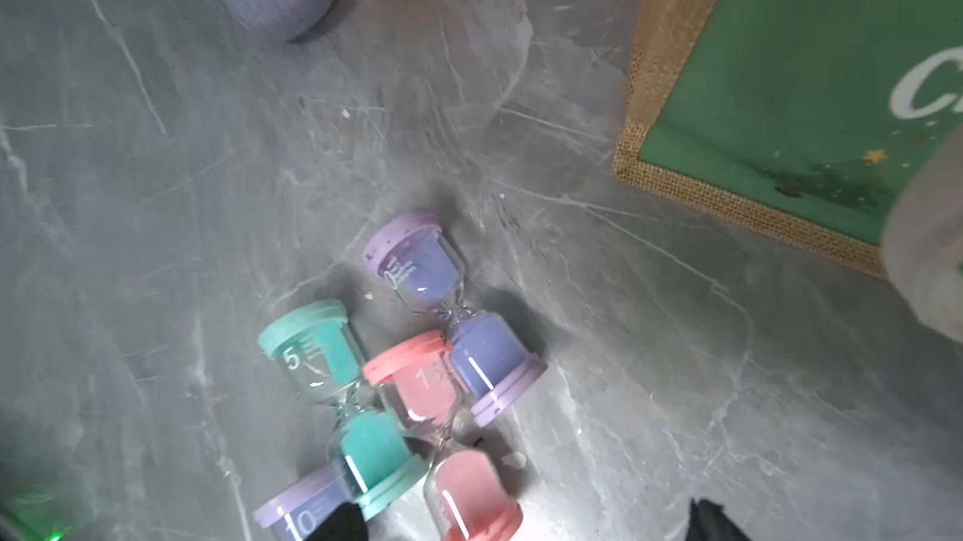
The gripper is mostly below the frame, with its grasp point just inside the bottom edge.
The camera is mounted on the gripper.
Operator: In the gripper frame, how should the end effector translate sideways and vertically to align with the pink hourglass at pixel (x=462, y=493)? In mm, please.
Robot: 27 mm to the left; 80 mm down
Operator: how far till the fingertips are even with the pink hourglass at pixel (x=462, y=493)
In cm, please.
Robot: approx. 7.5 cm
